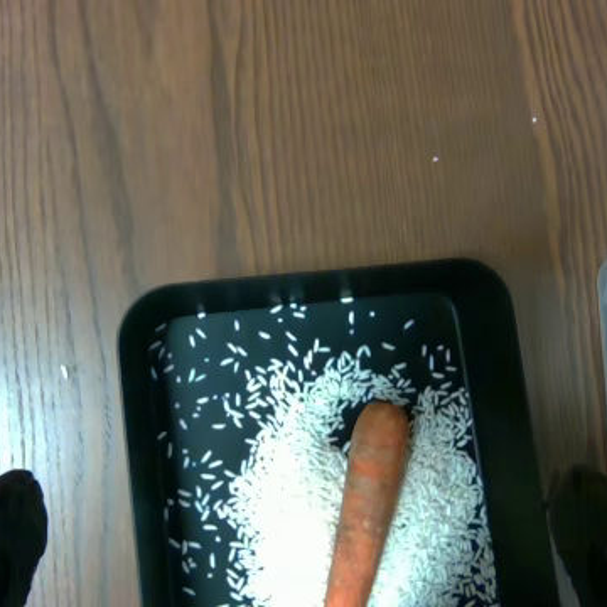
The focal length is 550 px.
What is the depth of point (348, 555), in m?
0.26
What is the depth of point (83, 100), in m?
0.29
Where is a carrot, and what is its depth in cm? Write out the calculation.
Position in the image: (381, 429)
Opposite edges: (342, 502), (394, 510)
Size in pixels = √((394 − 342)² + (510 − 502)²) = 53 px
Actual size ≈ 2.6 cm
Distance from the camera = focal length × actual size ÷ size in pixels = 550 × 2.6 ÷ 53 = 27.0 cm
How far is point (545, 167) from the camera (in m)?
0.33
